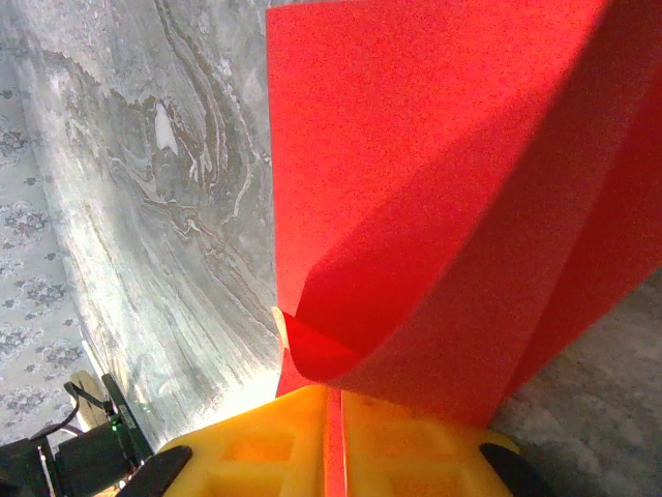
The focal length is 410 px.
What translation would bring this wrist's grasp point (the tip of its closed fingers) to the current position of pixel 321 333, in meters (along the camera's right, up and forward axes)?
(-0.004, 0.014, 0.007)

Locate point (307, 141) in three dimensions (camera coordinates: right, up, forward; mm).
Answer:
(-5, 23, 86)

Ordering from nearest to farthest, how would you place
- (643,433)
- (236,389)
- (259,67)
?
(643,433) < (259,67) < (236,389)

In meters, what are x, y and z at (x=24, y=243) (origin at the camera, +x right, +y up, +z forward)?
(-0.448, 0.008, 0.581)

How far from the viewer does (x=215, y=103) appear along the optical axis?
11.5cm

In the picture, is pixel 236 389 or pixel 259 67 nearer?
pixel 259 67

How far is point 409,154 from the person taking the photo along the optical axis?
68 millimetres

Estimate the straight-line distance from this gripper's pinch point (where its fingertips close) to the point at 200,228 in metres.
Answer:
0.085

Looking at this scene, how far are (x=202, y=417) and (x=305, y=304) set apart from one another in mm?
144

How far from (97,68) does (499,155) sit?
0.219 m

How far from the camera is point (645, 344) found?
0.048 metres

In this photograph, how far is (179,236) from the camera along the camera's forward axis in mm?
167

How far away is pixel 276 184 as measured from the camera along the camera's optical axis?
0.325 feet

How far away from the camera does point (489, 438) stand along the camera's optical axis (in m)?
0.065

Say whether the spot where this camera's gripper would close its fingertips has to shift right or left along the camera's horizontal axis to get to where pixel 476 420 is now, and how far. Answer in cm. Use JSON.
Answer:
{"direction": "right", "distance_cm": 2.3}

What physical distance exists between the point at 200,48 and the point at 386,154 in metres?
0.076

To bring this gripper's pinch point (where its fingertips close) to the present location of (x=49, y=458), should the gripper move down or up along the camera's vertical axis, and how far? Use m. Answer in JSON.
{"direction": "down", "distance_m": 0.166}

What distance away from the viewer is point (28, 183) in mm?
566

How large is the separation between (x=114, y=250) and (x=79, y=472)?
25.9 cm

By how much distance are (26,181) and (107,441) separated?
0.387m

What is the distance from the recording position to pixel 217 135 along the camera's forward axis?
4.68 inches

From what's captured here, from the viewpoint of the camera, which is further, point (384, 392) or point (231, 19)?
point (231, 19)

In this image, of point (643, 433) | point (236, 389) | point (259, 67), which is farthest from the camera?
point (236, 389)

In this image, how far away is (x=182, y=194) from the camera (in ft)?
0.502

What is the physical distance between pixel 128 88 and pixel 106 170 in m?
0.088

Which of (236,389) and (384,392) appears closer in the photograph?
(384,392)

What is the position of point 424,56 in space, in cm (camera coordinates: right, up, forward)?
(1.4, 2.9, 6.1)
